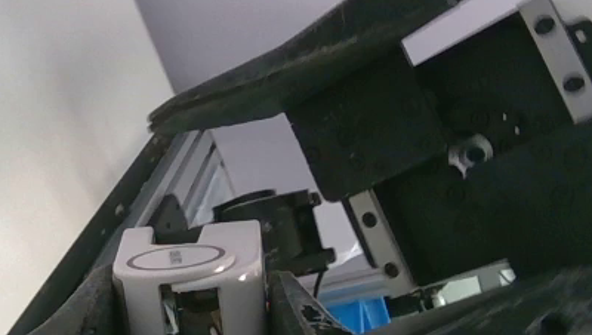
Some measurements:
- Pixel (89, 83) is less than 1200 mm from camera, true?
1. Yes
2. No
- 1
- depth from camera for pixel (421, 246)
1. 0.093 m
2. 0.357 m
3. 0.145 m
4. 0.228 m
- 4
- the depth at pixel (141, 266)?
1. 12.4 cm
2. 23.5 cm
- 1
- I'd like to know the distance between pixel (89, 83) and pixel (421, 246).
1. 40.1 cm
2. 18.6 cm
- 1
